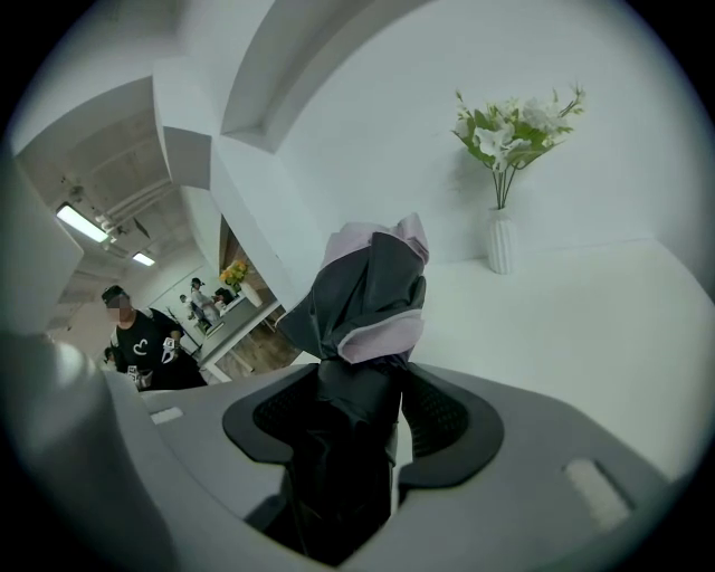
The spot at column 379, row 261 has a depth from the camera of 0.107 m.
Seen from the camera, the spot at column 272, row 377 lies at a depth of 0.082 m.
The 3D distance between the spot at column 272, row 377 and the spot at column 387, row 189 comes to 0.423 m.
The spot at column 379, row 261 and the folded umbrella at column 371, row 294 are 0.022 m apart.
